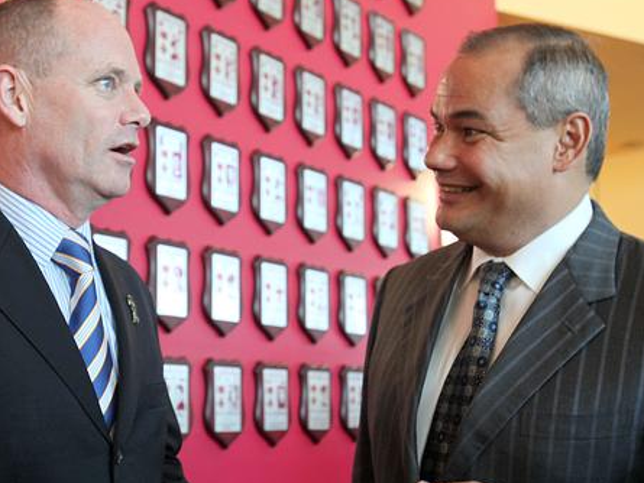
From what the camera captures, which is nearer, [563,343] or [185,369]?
[563,343]

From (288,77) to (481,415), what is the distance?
2.21 m

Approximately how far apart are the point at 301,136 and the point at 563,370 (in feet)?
7.08

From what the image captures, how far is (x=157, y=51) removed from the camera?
11.1ft

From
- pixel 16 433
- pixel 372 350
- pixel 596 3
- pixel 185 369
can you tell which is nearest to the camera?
pixel 16 433

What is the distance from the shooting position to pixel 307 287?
3.88 metres

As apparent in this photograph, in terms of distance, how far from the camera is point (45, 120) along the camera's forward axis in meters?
2.03

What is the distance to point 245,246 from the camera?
3661 mm

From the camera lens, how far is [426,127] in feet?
15.3

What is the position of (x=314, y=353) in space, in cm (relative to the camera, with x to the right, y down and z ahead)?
(-2, 35, 393)

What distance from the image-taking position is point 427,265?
2.26 meters

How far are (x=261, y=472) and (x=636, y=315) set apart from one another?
1.97 meters

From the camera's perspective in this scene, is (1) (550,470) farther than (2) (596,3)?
No

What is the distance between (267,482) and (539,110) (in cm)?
198

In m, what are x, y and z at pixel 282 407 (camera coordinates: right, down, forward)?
(-0.12, 0.50, 3.76)

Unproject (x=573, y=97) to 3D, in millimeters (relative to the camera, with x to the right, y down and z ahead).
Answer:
(409, -234, 2045)

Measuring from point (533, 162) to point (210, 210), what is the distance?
1645 millimetres

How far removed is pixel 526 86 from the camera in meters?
2.00

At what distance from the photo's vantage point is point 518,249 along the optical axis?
205 centimetres

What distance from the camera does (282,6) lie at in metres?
3.92

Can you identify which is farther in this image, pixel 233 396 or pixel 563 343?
pixel 233 396

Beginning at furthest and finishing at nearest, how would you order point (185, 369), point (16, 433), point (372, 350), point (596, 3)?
point (596, 3)
point (185, 369)
point (372, 350)
point (16, 433)

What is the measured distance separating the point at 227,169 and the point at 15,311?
1.77 m
